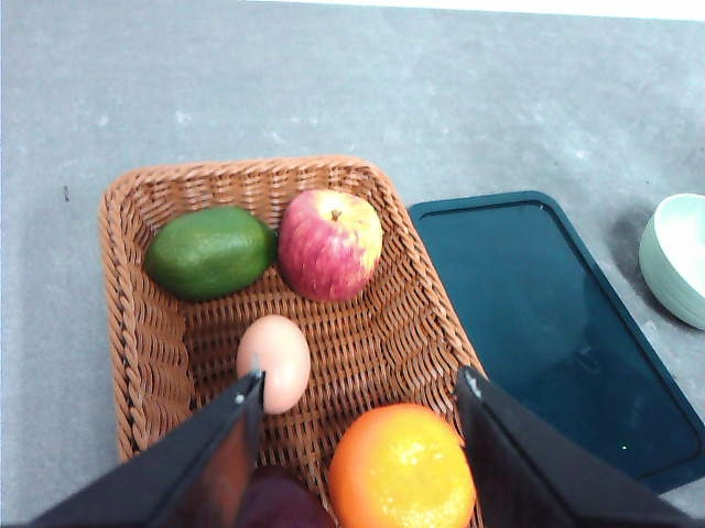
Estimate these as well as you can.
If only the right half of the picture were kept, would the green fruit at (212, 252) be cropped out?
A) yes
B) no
A
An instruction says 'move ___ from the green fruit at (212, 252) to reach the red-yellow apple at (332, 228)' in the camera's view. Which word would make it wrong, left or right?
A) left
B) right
A
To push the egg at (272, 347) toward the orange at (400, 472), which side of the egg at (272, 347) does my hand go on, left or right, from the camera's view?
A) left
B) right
A
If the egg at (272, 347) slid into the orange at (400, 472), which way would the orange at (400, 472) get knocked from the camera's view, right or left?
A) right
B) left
A
